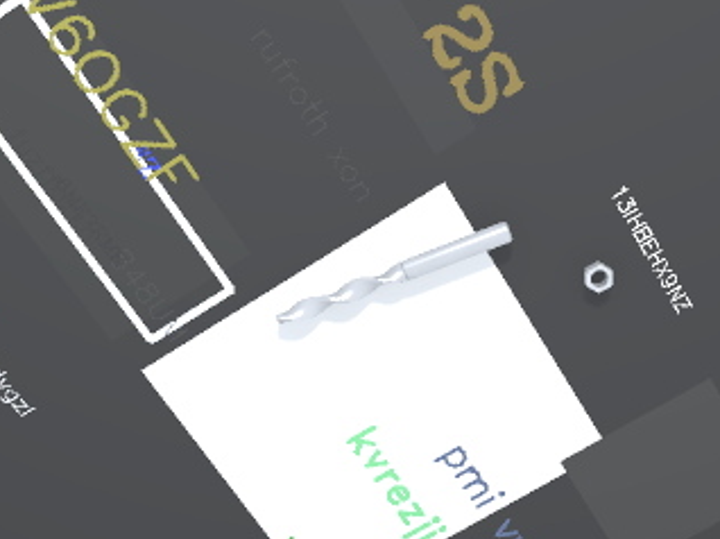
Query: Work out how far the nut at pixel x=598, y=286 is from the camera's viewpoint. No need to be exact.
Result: approximately 39 centimetres
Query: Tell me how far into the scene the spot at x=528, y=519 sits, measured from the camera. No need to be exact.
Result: approximately 42 centimetres
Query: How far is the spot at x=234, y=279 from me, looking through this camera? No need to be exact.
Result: approximately 40 centimetres
